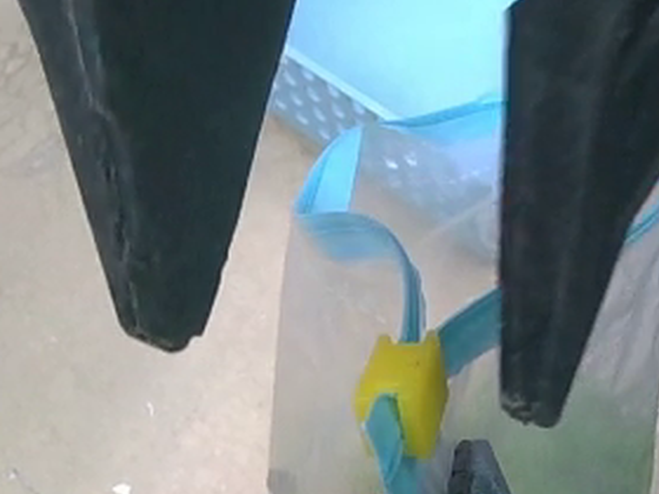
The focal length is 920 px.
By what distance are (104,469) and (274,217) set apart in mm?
142

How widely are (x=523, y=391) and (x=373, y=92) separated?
1.341ft

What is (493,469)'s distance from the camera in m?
0.13

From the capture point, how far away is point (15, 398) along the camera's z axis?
435 millimetres

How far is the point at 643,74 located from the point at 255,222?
381 millimetres

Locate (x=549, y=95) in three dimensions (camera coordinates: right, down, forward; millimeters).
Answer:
(21, -14, 85)

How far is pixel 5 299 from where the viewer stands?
18.16 inches

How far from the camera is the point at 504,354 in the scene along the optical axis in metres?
0.10

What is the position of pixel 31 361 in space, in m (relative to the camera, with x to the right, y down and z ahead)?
(-0.133, 0.053, 0.444)

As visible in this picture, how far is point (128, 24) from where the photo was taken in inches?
4.28

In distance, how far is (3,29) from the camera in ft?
1.80

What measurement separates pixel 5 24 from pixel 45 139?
8.6 centimetres

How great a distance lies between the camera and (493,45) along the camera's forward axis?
0.51 m

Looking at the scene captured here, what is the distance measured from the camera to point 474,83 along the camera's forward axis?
19.36 inches

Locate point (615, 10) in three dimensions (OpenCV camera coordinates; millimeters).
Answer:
(25, -21, 79)

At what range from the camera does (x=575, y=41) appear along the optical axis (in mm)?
82
